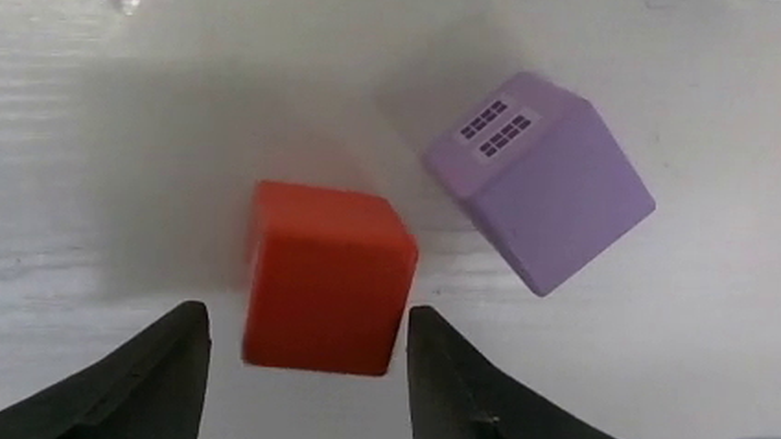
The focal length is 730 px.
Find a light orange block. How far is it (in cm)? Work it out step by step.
Location: (336, 253)
Edges: (253, 272), (409, 287)
Size in the image = √((409 − 253)² + (287 − 272)²) = 157 px
Physical size ≈ 2.9 cm
Distance = focal length × physical size ÷ size in the image = 730 × 2.9 ÷ 157 = 13.5 cm
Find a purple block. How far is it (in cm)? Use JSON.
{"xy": [535, 168], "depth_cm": 13.6}
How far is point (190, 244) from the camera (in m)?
0.161
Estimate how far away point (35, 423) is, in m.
0.084
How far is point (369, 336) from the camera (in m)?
0.138
